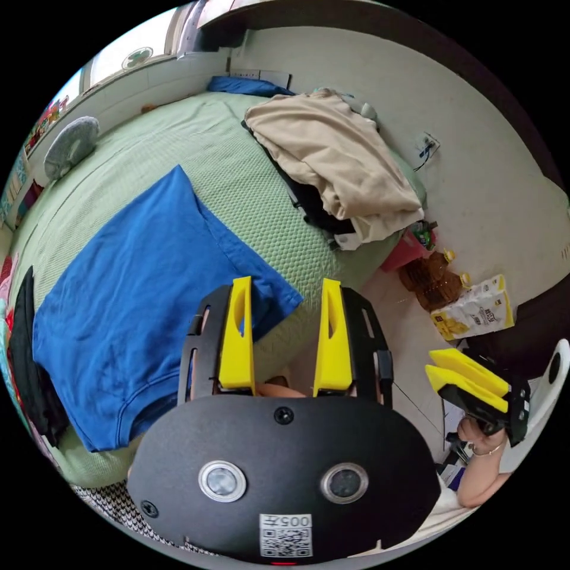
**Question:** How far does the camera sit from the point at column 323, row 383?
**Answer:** 64 millimetres from the camera.

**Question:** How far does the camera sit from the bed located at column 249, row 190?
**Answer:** 285 millimetres from the camera.

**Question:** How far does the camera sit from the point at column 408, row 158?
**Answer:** 618 millimetres from the camera.

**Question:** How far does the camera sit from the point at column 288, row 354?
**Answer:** 273 millimetres from the camera.

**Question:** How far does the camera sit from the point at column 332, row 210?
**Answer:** 194 millimetres from the camera.

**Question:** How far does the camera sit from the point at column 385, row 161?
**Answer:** 229 millimetres from the camera.

